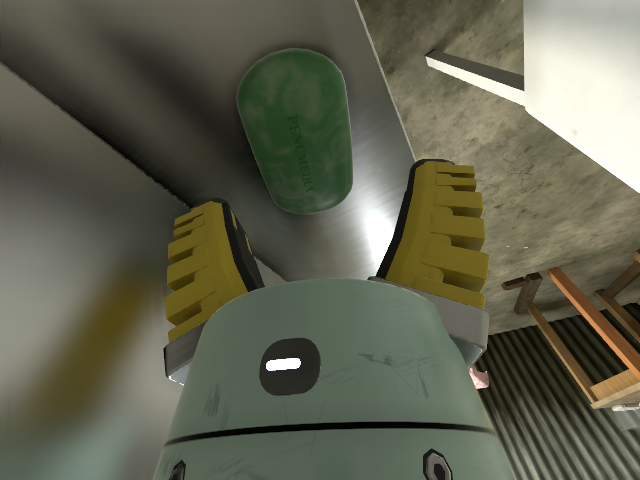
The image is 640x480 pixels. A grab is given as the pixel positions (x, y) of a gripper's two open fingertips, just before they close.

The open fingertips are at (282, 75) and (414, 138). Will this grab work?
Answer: No

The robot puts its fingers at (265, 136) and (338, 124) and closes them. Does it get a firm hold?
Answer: No

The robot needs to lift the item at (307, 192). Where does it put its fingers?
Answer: [[242, 149], [368, 124]]

